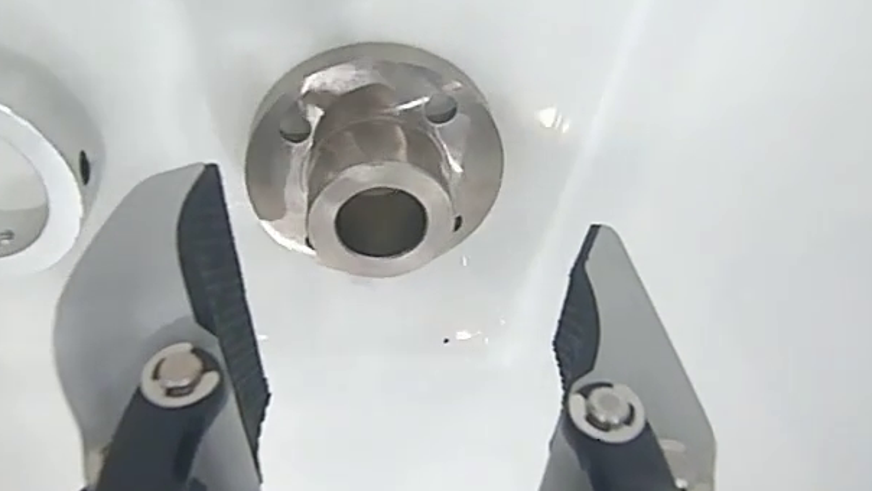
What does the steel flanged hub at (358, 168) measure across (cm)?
Around 5.5 cm.
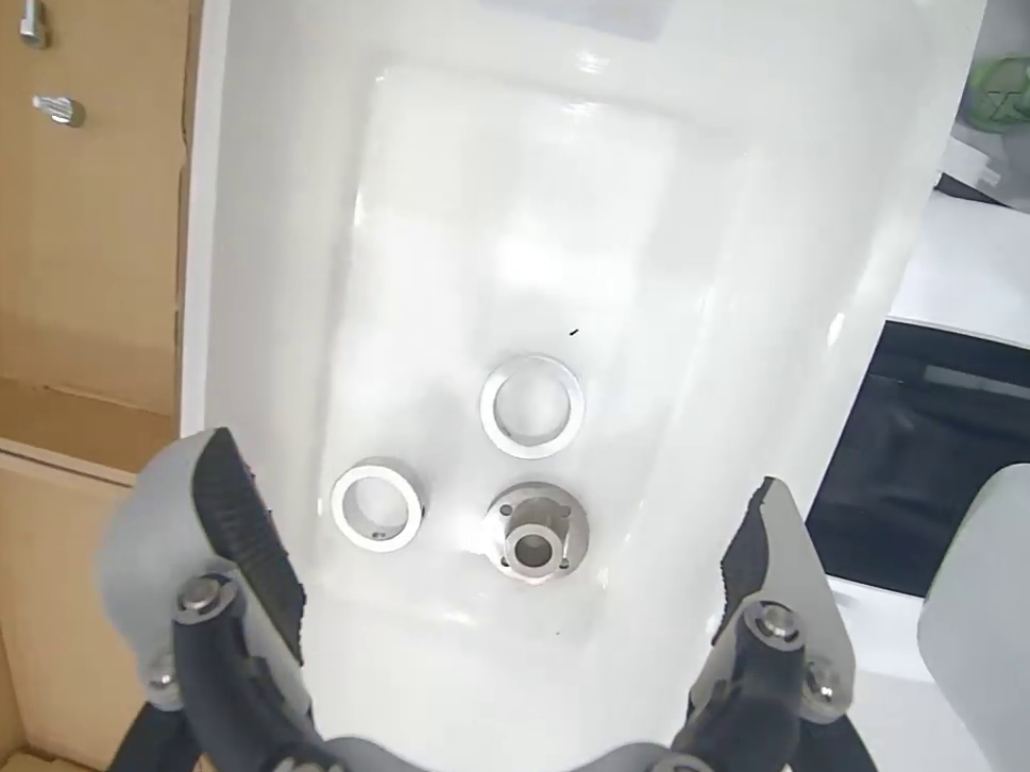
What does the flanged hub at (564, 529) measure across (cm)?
Around 5.5 cm.
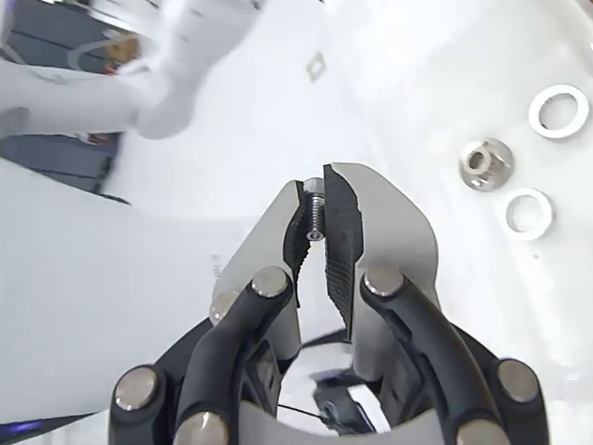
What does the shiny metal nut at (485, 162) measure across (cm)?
Around 5.4 cm.
